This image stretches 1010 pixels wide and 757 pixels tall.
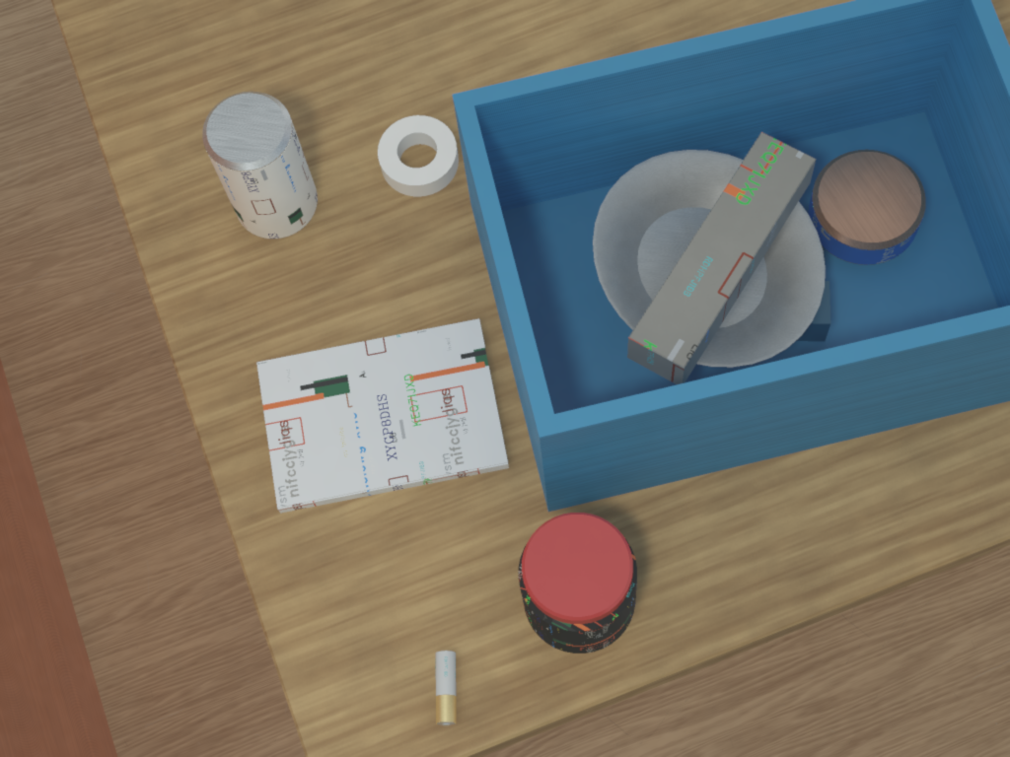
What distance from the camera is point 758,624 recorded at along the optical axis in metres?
1.171

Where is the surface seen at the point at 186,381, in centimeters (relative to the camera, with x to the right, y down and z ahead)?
(-24.4, 0.3, 126.4)

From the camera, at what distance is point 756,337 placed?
119.4cm

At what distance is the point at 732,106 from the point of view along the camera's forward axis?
48.29 inches

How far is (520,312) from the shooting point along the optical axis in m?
1.083

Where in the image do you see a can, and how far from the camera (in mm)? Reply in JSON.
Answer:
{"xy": [867, 206], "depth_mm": 1241}

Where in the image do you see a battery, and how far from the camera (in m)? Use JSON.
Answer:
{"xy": [446, 688], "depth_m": 1.153}

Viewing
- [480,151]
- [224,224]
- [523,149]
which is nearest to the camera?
[480,151]

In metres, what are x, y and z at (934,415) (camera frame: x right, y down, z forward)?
(0.315, 0.027, 1.209)

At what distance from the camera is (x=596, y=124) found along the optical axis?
1204 mm

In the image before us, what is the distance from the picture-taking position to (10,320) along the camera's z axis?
2013 millimetres

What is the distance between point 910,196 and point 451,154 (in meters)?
0.355

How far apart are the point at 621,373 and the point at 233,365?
11.74 inches

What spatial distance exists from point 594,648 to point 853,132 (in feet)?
1.522

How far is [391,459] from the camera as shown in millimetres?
1220

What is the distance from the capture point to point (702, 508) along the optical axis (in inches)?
47.40

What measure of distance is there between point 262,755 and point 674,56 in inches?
39.20

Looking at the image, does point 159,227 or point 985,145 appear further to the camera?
point 159,227

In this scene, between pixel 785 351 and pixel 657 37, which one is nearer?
pixel 785 351
